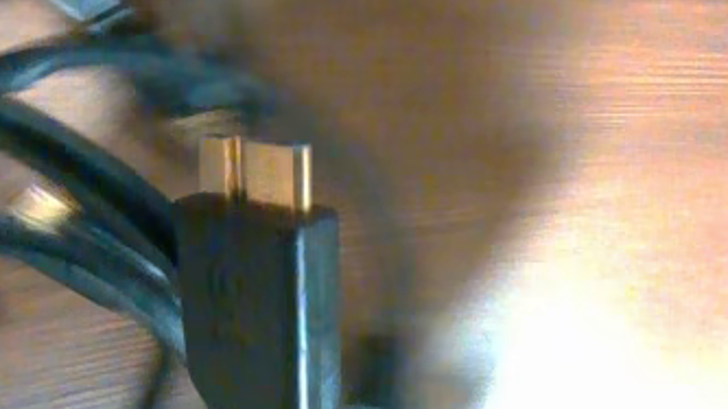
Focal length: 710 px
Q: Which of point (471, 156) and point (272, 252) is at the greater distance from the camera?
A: Point (471, 156).
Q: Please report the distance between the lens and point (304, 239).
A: Roughly 0.071 meters.
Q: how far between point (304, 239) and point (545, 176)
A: Roughly 0.177 meters.
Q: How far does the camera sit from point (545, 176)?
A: Roughly 0.237 meters.
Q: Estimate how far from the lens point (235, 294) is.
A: Roughly 0.075 meters.
